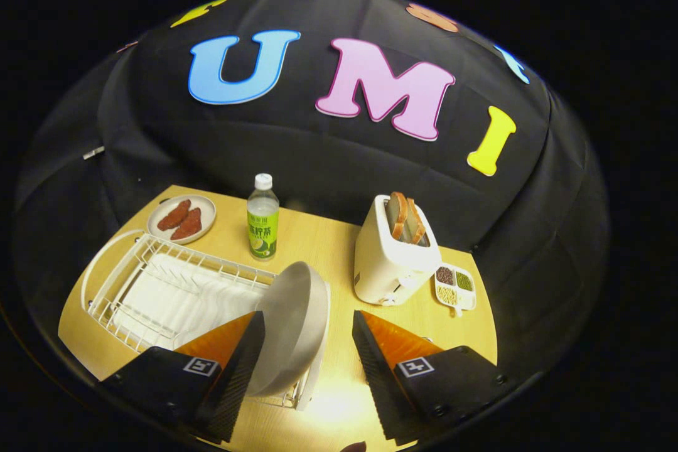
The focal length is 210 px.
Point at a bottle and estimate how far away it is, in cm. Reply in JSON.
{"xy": [263, 216], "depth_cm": 34.9}
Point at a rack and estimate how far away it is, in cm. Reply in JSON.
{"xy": [171, 292], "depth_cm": 32.4}
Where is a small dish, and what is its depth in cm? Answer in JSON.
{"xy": [183, 218], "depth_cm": 46.3}
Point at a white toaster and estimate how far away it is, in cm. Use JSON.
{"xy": [390, 260], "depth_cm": 30.7}
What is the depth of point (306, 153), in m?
0.531
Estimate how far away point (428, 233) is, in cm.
35.8
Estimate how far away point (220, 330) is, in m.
0.104
